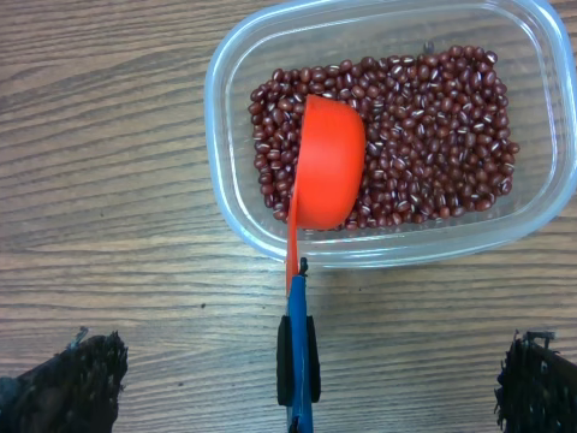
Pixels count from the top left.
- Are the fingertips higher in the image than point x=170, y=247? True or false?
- false
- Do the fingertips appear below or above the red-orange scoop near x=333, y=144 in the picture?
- below
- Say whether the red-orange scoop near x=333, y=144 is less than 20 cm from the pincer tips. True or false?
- true
